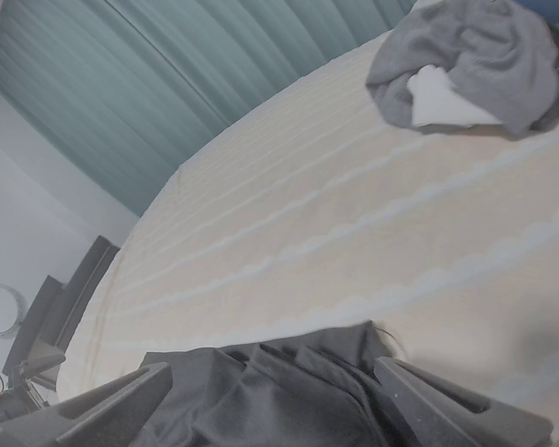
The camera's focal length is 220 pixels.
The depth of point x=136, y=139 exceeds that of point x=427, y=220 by 151 centimeters.
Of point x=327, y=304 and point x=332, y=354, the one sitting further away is point x=327, y=304.
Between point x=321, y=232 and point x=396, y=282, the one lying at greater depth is point x=321, y=232.
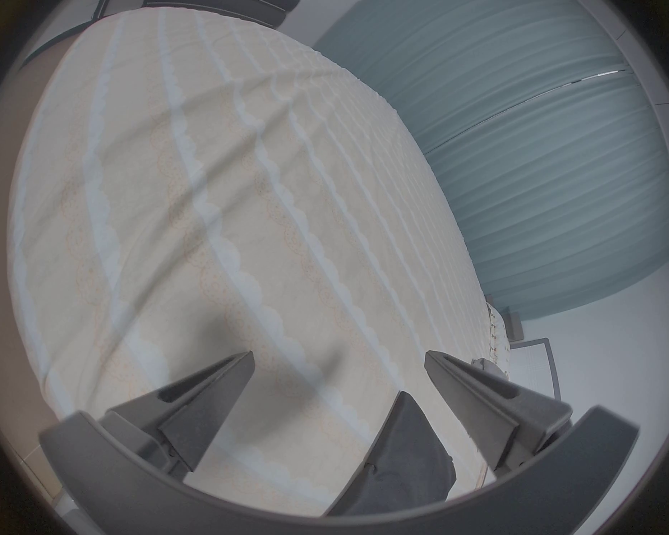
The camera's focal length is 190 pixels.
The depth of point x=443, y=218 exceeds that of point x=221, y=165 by 57 centimeters.
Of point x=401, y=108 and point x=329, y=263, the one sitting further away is point x=401, y=108.
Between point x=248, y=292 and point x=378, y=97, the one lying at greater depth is point x=378, y=97.
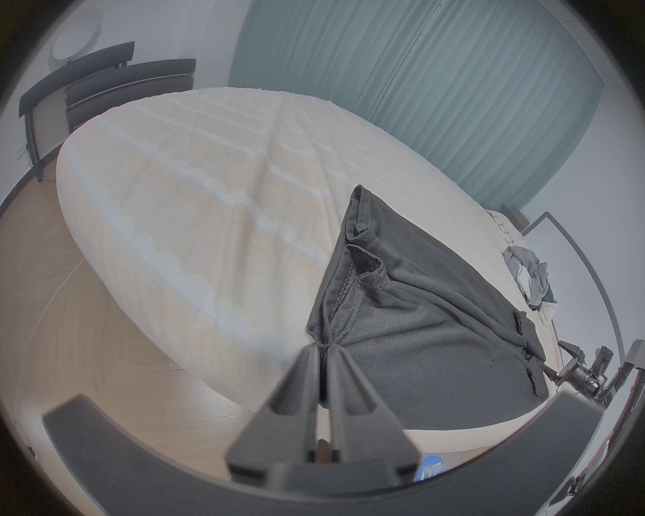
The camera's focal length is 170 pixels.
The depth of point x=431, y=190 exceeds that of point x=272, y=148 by 23 centimeters.
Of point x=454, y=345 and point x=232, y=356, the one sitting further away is point x=454, y=345.
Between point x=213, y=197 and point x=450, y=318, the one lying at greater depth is point x=450, y=318.
